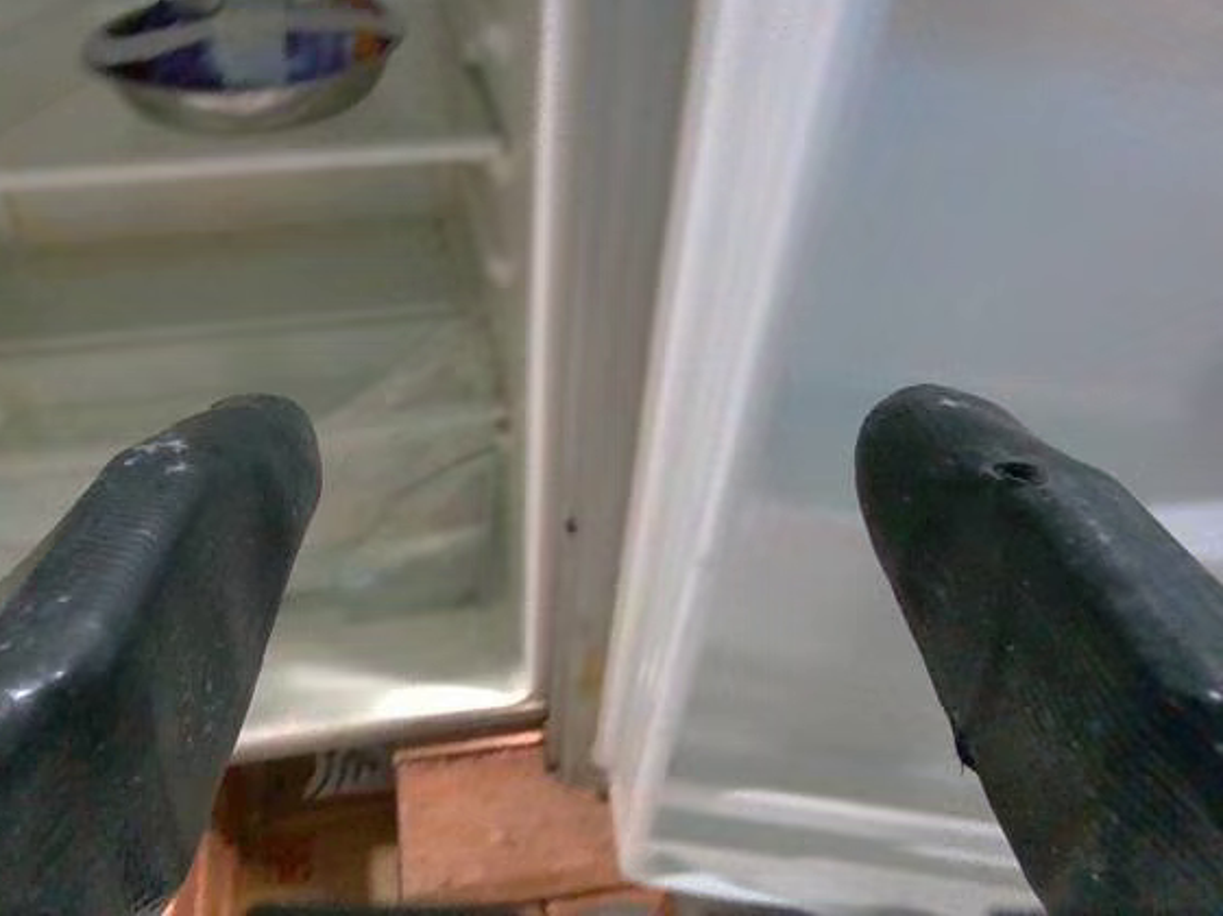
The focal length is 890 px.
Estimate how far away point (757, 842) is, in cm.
49.6
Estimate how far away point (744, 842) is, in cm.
49.8
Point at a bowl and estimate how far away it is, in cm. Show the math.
Pixel: (236, 49)
Edge pixels: (106, 79), (399, 39)
Span in pixels = sqrt((399 - 106)**2 + (79 - 39)**2) = 296 px
True span ~ 15.0 cm
Depth = focal length * true span / span in pixels = 890 * 15.0 / 296 = 45.1 cm
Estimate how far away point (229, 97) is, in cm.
43.4
